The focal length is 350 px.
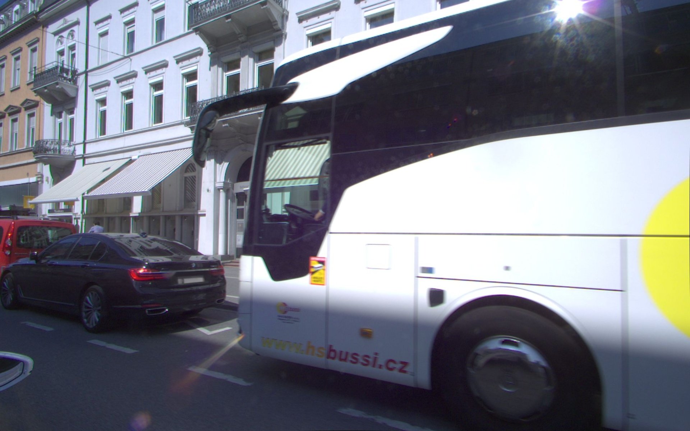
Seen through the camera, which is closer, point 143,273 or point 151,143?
point 143,273

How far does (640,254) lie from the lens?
87.3 inches

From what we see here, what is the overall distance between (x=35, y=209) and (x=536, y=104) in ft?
95.5

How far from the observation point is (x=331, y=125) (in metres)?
3.19

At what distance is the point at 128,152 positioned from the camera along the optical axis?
722 inches

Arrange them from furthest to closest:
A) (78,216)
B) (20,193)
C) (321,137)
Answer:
(20,193) → (78,216) → (321,137)

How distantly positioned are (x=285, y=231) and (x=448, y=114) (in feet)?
6.12

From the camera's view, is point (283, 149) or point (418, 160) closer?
point (418, 160)

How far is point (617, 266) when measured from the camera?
2262mm

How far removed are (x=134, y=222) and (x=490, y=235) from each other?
19433 mm

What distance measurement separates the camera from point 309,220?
11.8 feet

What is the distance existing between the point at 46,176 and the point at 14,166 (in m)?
4.77

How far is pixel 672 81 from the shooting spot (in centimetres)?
211

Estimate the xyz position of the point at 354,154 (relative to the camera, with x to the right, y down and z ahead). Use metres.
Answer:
(0.08, -0.57, 3.10)

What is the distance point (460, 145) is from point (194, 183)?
1649 cm

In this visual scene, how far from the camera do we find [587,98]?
92.5 inches

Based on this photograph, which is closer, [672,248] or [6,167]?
[672,248]

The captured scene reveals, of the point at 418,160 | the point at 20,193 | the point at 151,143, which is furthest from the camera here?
the point at 20,193

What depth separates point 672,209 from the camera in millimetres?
2156

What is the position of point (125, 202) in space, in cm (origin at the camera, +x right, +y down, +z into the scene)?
(-1177, -100, 1892)

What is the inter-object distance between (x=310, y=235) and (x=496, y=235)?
5.26 feet

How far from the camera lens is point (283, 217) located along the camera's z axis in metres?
3.64

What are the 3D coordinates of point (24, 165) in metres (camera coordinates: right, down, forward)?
(-21.83, -3.71, 23.99)
